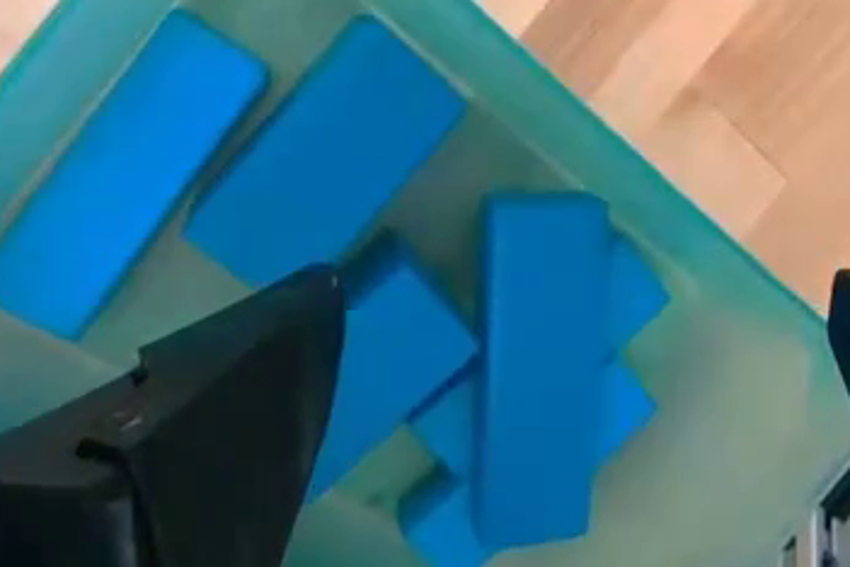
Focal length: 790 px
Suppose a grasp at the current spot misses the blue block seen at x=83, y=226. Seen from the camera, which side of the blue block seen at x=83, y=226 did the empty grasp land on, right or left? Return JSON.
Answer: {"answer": "right"}
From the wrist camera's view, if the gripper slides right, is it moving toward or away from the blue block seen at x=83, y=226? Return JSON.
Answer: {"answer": "away from"}
